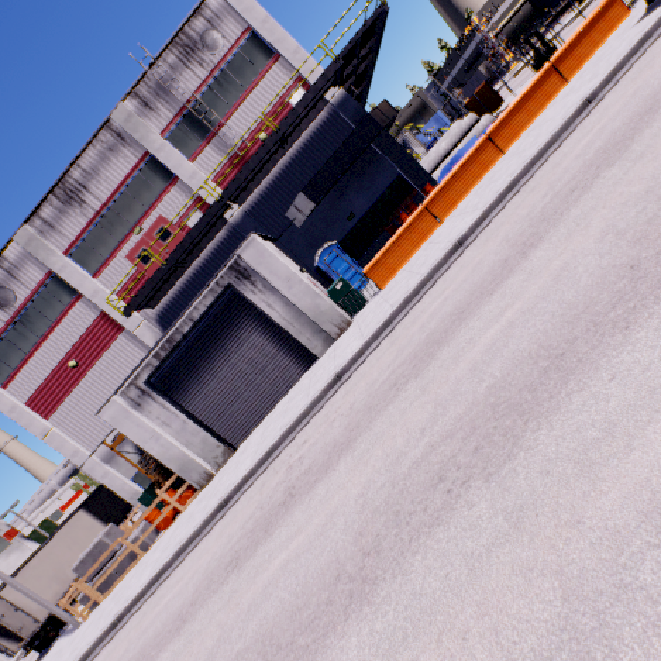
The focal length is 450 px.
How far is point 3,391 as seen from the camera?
84.7ft

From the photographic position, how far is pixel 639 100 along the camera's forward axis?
28.5ft

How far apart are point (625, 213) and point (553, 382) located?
9.88 feet

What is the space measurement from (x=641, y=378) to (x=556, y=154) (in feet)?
31.0

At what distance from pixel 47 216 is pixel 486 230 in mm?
22840

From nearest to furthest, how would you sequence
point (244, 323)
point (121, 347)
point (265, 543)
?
1. point (265, 543)
2. point (244, 323)
3. point (121, 347)

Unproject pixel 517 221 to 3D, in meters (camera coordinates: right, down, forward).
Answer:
(4.16, -2.41, 9.68)

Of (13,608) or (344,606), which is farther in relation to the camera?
(13,608)

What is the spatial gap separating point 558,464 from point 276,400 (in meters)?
14.9

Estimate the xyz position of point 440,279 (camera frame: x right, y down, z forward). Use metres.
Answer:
(2.94, -1.35, 11.76)

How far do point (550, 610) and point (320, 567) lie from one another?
3.75 metres

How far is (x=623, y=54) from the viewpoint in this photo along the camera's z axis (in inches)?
448

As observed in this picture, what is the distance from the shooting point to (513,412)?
483 centimetres

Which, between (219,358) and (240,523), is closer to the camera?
(240,523)

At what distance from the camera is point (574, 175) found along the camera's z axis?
344 inches

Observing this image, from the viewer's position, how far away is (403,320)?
11.9m

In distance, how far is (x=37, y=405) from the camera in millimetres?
26054

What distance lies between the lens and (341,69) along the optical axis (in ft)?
67.9

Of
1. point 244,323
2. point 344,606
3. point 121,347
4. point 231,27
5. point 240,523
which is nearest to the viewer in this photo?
point 344,606

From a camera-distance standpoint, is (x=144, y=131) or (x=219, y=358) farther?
(x=144, y=131)

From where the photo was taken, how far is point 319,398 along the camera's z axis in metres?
12.9

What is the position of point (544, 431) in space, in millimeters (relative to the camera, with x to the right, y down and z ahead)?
(2061, 968, 4180)

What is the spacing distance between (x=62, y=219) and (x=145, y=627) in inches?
810
